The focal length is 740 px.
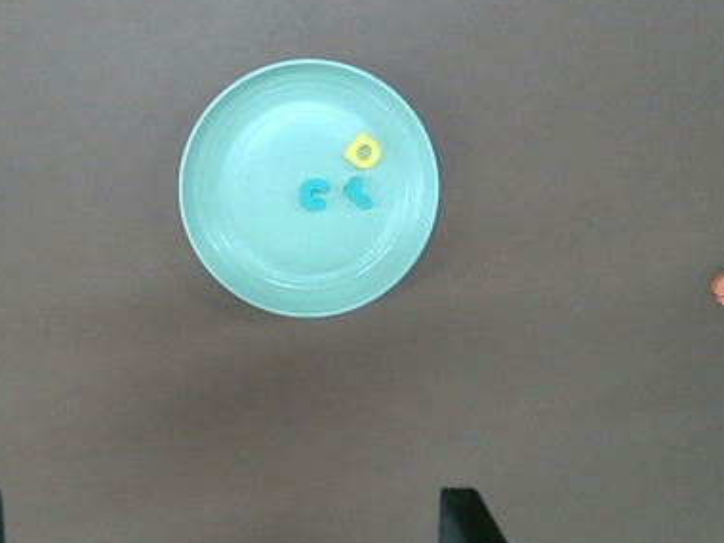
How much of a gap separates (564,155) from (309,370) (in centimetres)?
26.7

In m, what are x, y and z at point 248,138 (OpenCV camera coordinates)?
(-0.088, -0.103, 0.561)

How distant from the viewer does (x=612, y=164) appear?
0.61 m

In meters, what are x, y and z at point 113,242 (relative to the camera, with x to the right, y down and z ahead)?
(-0.198, -0.023, 0.569)

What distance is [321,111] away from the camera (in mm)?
564

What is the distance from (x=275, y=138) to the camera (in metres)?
0.56

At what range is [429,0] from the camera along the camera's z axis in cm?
56.2

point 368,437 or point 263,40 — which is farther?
point 368,437

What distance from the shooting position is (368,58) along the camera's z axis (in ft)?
1.85

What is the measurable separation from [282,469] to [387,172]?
0.26m

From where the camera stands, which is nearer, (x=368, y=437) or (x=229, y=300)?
(x=229, y=300)

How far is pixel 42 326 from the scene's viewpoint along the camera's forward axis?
0.58m

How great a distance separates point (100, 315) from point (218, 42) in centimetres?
23.7

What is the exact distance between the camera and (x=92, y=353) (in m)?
0.59

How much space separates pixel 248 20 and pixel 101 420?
345mm

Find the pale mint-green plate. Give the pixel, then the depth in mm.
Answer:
(227,237), 572 mm

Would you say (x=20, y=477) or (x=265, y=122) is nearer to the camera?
(x=265, y=122)

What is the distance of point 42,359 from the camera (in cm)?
58.2
